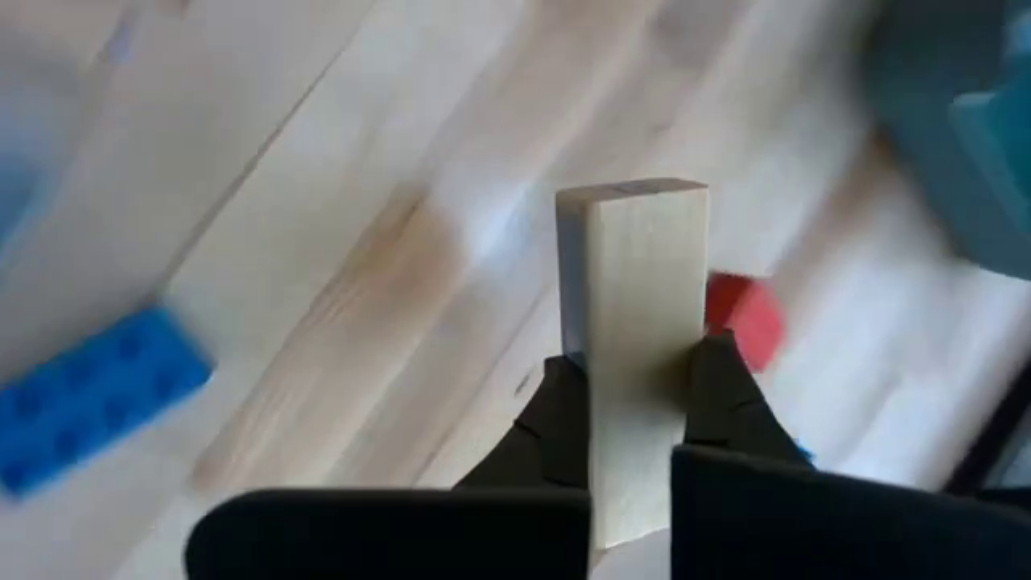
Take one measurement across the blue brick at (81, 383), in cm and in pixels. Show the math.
Physical span: about 3.1 cm
Opposite edges: (63, 353), (115, 440)
Span in the image = sqrt((115 - 63)^2 + (440 - 353)^2) = 101 px
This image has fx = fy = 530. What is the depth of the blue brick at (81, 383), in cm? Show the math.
Distance = focal length * physical span / span in the image = 530 * 3.1 / 101 = 16.3 cm
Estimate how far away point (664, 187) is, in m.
0.095
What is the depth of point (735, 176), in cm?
25.4
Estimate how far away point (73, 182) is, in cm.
16.7
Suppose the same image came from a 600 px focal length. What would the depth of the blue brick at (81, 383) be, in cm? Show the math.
Distance = focal length * physical span / span in the image = 600 * 3.1 / 101 = 18.4 cm
